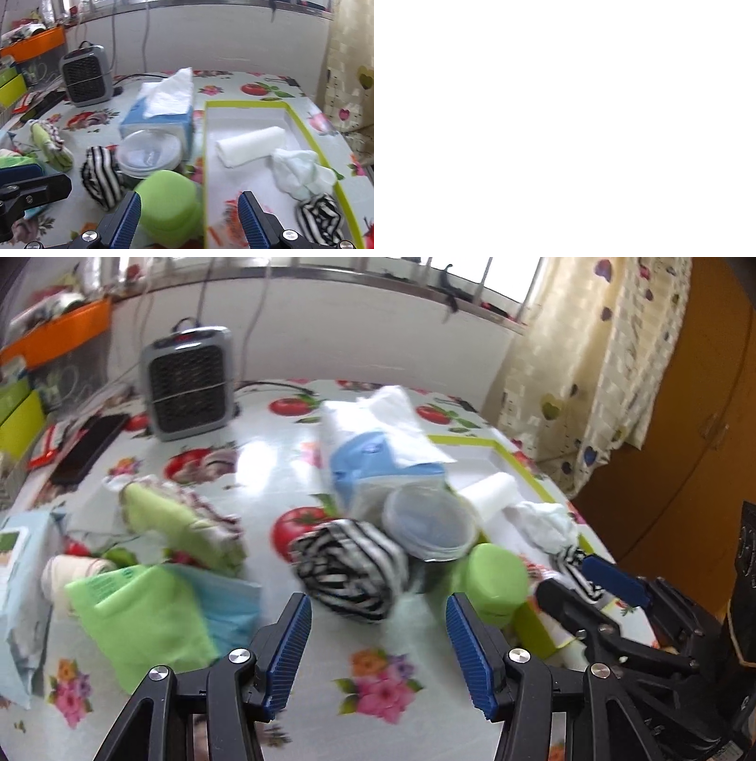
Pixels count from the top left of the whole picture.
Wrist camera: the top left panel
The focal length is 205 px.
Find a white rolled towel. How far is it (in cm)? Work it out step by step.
Position in the image: (250, 145)
Edges: (248, 131), (256, 159)
Apparent size = sqrt((256 - 248)^2 + (159 - 131)^2) = 29 px
Actual size: about 3.9 cm
Depth = focal length * actual size / apparent size = 205 * 3.9 / 29 = 27.6 cm
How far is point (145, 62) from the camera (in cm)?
67.6
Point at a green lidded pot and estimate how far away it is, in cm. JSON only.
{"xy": [169, 210], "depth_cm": 15.0}
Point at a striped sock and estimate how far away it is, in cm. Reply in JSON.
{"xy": [320, 218], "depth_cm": 16.1}
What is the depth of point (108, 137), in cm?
33.1
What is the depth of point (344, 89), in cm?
49.7
